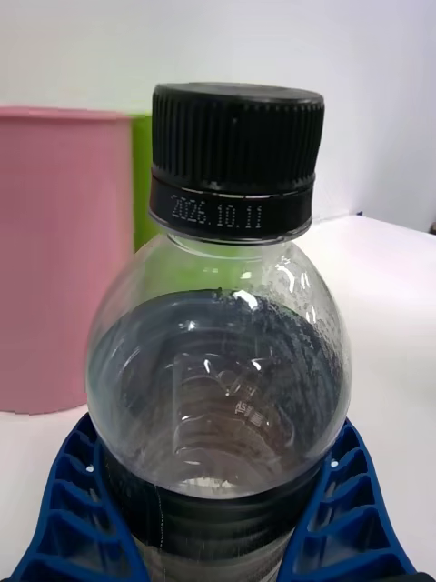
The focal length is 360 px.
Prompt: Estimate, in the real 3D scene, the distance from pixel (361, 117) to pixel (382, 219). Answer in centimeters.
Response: ~36.5 centimeters

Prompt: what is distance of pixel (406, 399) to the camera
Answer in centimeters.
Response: ~32.6 centimeters

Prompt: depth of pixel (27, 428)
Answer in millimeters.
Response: ~277 millimeters

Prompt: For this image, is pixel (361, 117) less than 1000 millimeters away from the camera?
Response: Yes

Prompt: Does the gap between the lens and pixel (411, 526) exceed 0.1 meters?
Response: Yes

